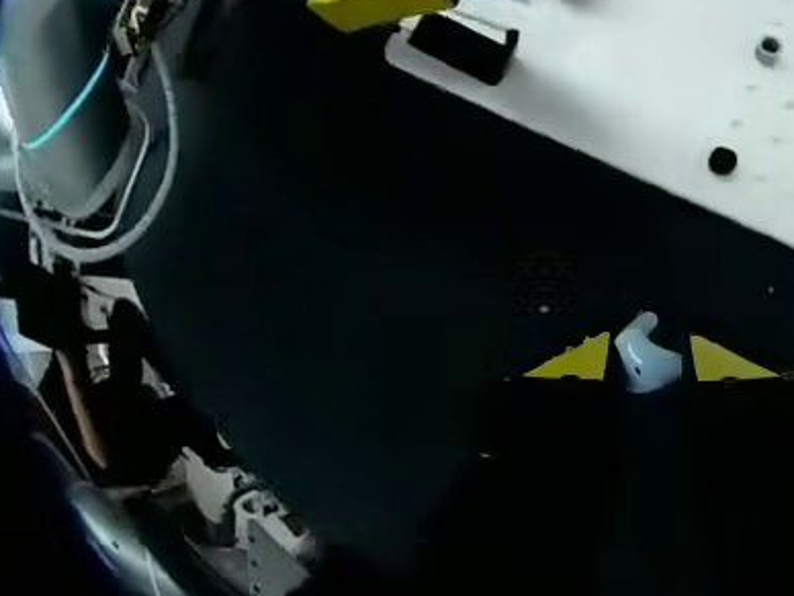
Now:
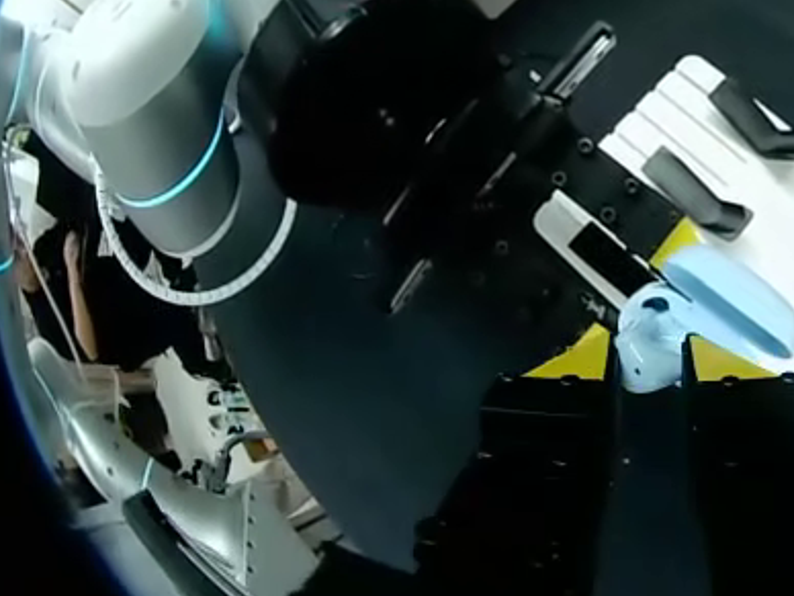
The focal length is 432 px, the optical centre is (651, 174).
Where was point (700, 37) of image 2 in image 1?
out of view
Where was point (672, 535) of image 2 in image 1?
[647, 408]
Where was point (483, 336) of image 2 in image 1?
[359, 201]
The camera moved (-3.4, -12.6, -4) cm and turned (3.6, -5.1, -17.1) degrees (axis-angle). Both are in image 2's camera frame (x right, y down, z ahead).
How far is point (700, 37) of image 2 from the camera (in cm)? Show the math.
Same point in image 1: out of view, so can't triangulate
Estimated depth ~ 30.5 cm
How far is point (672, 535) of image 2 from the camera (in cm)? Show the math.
Same point in image 1: (647, 408)
Lens distortion: too large to triangulate
Estimated depth ~ 21.7 cm
